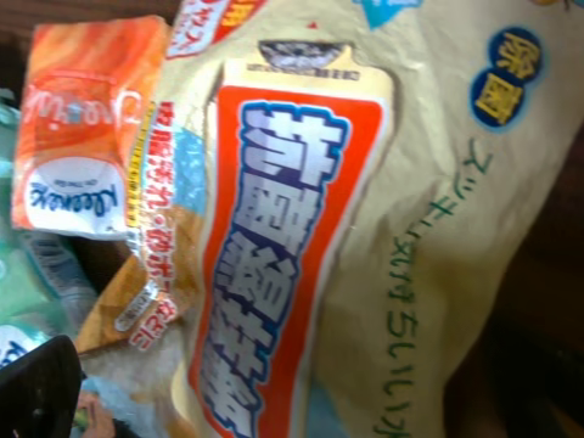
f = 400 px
1. Could you estimate how far the spot at column 516, row 378 is from the camera?
8.3 centimeters
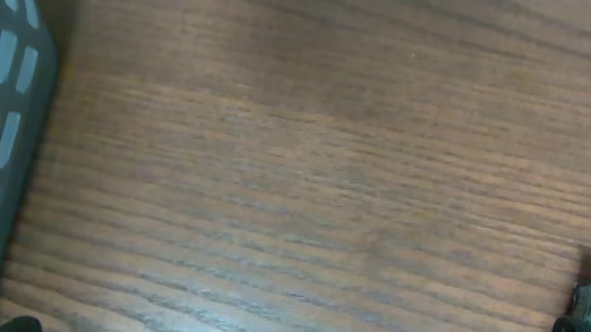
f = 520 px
2. Could you estimate how far the spot at column 60, row 62 is from the camera?
28.8 centimeters
